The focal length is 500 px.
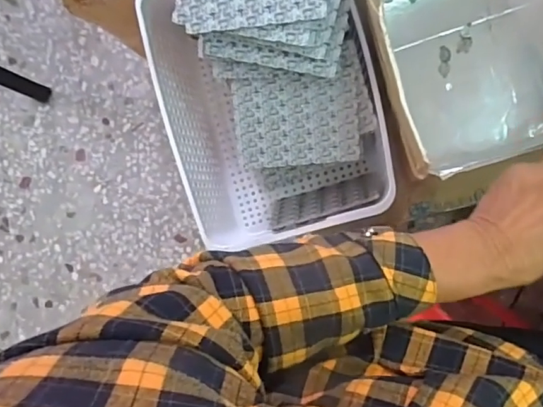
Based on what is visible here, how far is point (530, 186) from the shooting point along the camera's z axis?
361mm

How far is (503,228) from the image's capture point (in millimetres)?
358

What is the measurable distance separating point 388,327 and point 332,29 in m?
0.341

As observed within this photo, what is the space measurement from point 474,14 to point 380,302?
1.674 ft

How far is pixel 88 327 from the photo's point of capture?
219 millimetres

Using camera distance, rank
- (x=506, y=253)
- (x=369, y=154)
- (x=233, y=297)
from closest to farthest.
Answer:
(x=233, y=297) → (x=506, y=253) → (x=369, y=154)

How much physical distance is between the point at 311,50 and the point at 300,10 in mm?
41

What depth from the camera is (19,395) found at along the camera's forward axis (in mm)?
163

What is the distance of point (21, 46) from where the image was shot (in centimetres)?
112.3

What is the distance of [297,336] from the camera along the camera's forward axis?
1.063 feet

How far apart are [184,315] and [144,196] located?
2.771 feet

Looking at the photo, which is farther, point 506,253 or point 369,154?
point 369,154

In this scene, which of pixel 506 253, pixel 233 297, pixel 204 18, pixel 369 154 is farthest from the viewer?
pixel 369 154

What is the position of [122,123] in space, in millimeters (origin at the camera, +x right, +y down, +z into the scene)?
(-299, -156, 1076)

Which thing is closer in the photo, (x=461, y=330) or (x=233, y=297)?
(x=233, y=297)

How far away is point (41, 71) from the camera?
1.113 m

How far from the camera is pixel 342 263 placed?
0.337 meters

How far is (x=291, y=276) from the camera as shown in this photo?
33.1 centimetres

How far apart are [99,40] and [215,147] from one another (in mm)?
475

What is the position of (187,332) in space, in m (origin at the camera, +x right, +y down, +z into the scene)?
(-0.038, 0.060, 0.228)

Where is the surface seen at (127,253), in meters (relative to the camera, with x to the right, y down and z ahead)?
(-0.301, 0.112, 1.081)

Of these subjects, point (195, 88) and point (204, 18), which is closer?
point (204, 18)

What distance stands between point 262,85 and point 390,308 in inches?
14.47
